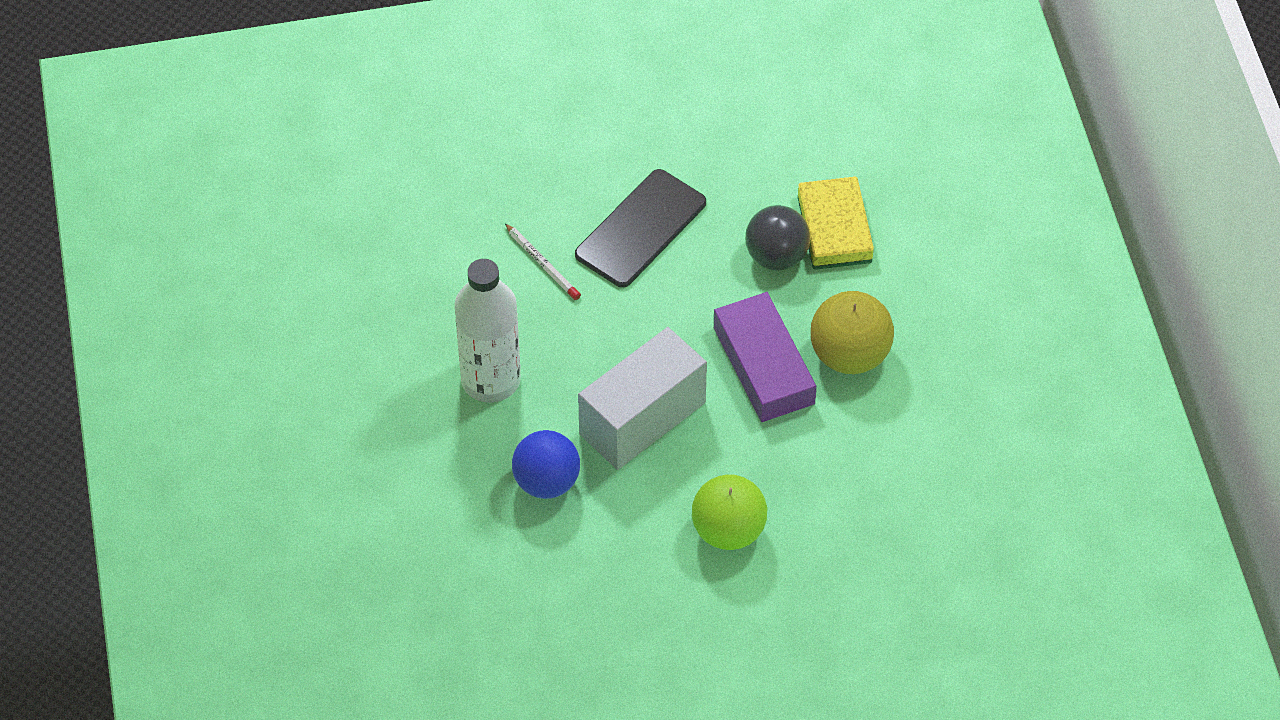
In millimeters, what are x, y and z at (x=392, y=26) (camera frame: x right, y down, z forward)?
(-269, -363, 3302)

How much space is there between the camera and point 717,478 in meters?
2.91

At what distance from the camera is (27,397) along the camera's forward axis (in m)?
4.09

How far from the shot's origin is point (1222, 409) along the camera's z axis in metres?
3.07

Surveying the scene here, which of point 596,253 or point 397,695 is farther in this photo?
point 596,253

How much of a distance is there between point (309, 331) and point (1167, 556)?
0.89 metres

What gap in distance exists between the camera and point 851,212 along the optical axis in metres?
3.13

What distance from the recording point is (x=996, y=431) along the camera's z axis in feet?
9.88

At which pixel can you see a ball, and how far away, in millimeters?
(545, 464), 2917 millimeters

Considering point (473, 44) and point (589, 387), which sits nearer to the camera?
point (589, 387)

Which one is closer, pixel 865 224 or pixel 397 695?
pixel 397 695

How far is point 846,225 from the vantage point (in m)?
3.12

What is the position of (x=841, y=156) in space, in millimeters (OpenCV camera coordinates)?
(213, -215, 3203)

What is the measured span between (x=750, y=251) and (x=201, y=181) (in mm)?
585

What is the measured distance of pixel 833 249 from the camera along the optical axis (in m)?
3.10

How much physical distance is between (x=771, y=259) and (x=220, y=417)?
1.893ft

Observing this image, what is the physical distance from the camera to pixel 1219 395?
10.072 ft

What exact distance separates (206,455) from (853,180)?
726 mm
